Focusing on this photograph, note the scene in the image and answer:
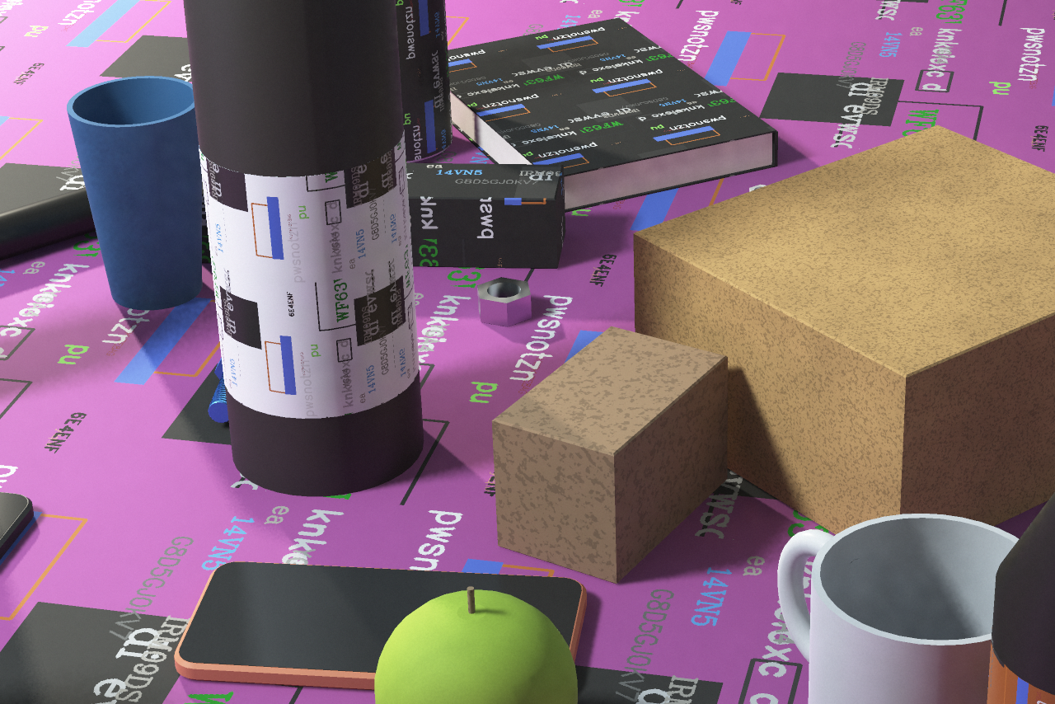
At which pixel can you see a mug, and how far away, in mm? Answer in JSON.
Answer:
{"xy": [898, 597], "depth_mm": 894}

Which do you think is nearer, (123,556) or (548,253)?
(123,556)

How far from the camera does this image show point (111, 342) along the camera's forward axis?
120.8cm

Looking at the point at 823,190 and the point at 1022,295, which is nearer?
the point at 1022,295

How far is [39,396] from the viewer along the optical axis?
1161 millimetres

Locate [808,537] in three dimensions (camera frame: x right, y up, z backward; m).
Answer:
(0.104, -0.068, -0.892)

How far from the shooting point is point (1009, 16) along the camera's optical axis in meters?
1.566

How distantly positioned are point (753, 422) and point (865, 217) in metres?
0.112

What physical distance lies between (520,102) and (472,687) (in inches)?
24.41

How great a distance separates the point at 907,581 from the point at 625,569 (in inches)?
5.92

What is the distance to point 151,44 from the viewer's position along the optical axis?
1.577 meters

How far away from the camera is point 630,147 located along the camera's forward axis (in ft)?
4.407

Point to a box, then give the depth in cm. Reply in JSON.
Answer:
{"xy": [611, 452], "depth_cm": 97.2}

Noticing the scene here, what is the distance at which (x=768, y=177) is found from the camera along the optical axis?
135.6 centimetres

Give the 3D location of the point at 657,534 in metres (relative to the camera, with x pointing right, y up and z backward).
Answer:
(0.055, -0.077, -1.022)

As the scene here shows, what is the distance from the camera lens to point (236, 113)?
99.0cm

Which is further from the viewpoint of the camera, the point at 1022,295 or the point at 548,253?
the point at 548,253

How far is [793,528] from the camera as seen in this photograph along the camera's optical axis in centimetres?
103.4

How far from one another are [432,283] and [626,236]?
0.374 ft
